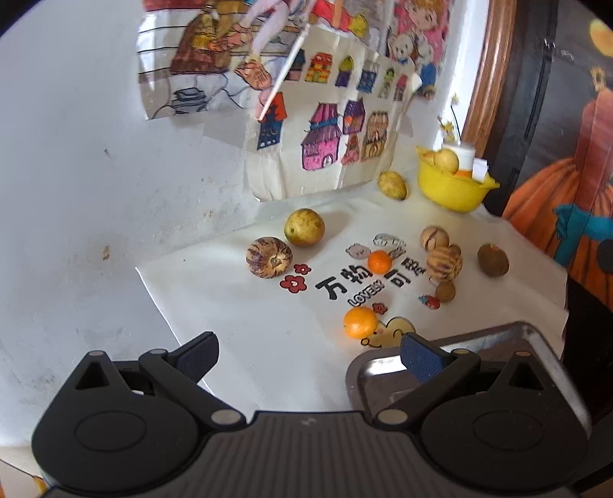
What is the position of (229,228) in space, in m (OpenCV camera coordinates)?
(-0.117, -0.055, 0.402)

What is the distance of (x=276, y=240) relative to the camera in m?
0.326

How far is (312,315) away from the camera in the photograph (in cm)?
31.1

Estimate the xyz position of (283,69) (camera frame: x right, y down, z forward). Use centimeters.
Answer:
(-3.1, -23.3, 27.9)

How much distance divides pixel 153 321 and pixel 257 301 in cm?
19.9

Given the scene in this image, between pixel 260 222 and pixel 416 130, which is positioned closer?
pixel 260 222

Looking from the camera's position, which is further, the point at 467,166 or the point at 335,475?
the point at 467,166

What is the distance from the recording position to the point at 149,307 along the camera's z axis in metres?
0.367

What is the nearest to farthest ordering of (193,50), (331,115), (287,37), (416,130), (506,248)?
(193,50)
(287,37)
(331,115)
(506,248)
(416,130)

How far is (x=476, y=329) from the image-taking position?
1.071 feet

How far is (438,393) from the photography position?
0.067m

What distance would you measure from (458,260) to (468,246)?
0.528 feet

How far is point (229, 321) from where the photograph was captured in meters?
0.284

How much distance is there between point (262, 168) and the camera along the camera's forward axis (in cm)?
37.4

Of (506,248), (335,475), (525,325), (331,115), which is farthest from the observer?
(506,248)

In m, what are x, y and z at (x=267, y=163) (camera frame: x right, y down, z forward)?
(-0.058, -0.143, 0.377)

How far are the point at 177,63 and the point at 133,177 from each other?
13.5cm

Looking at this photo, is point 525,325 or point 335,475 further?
point 525,325

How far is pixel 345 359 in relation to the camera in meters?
0.271

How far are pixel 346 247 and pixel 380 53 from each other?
1.157 feet

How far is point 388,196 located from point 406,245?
7.17 inches

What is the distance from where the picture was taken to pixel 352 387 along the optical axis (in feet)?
0.753

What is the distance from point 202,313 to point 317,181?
28.6cm
